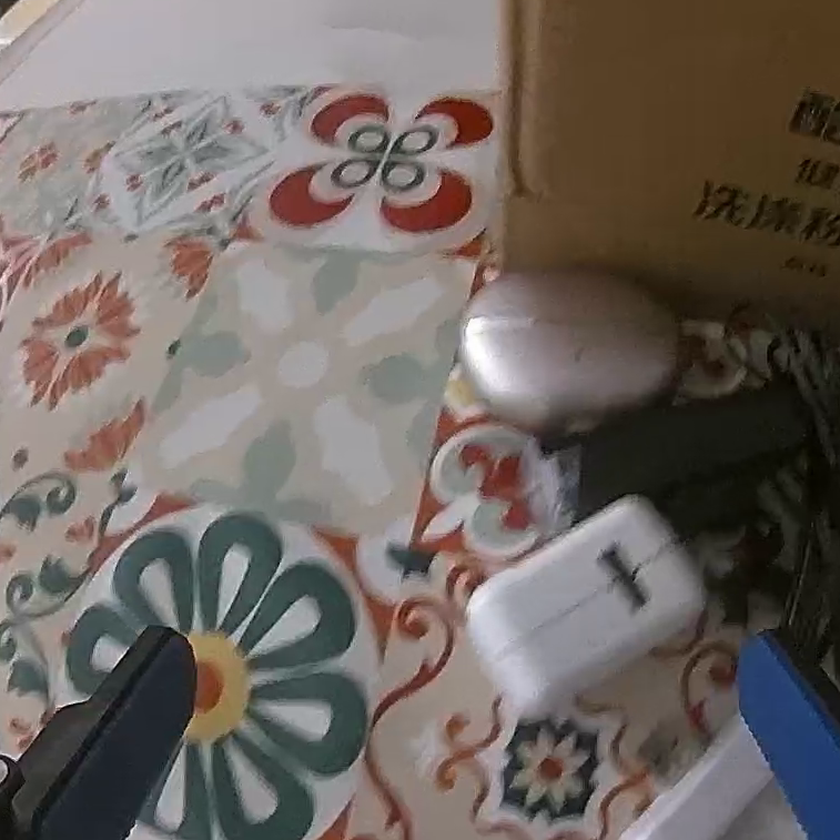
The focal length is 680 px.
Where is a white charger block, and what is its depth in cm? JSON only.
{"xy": [556, 621], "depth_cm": 12.5}
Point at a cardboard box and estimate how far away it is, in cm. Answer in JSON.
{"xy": [827, 71], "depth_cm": 11.4}
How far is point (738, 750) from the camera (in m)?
0.135
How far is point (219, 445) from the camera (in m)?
0.194
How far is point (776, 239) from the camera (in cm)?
16.3
